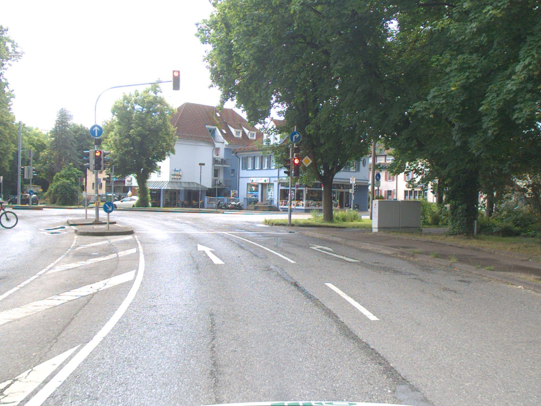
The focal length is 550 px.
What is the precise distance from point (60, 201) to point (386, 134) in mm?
46609

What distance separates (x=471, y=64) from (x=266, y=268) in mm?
6152

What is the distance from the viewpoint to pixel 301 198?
209 feet

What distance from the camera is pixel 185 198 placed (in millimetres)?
76434

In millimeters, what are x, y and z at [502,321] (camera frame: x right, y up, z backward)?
(2869, -1395, -6688)

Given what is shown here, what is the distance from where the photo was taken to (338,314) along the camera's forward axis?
721 centimetres

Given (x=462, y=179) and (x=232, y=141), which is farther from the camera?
(x=232, y=141)

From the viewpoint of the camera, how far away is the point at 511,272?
10179mm

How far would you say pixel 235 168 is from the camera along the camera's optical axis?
79.5m

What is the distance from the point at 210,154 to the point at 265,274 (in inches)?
2593

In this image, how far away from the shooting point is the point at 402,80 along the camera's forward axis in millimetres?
18537

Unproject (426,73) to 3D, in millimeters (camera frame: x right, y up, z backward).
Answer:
(5111, 4058, -17772)

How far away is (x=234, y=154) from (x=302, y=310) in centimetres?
7257

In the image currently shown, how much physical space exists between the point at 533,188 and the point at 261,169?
53345mm

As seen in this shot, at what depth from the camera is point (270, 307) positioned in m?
7.64

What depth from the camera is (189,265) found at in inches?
472

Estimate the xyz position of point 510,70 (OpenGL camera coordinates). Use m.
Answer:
(5.29, 2.77, -11.88)

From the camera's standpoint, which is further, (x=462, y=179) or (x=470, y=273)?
(x=462, y=179)

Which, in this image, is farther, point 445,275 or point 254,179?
point 254,179

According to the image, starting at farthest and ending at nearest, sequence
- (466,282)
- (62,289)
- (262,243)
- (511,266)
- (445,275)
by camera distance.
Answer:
1. (262,243)
2. (511,266)
3. (445,275)
4. (466,282)
5. (62,289)

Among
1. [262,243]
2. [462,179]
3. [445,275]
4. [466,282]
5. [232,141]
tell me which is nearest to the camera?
[466,282]

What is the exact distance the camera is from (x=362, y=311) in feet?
23.9

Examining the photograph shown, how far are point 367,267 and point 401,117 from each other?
22.5ft
